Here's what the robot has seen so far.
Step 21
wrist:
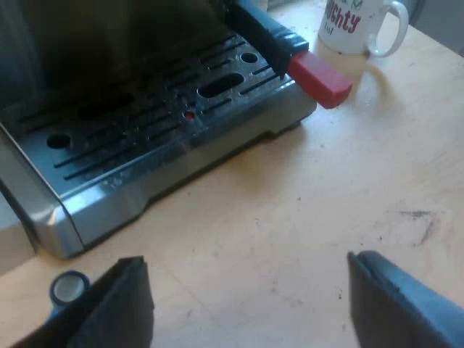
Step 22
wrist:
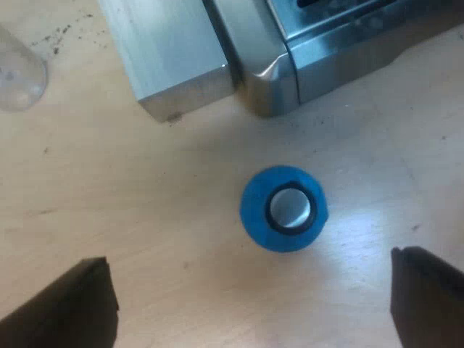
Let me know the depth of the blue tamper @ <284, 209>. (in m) roughly 0.194 metres
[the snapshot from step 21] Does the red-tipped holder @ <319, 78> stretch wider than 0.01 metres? yes
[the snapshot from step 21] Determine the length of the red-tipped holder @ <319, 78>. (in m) roughly 0.049 metres
